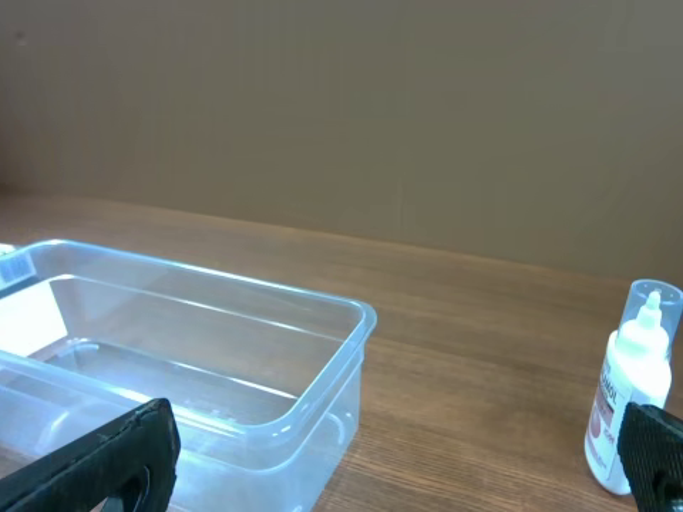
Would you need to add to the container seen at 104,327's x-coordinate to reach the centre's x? yes
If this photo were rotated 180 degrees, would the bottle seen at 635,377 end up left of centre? yes
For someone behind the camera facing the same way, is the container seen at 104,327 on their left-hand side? yes
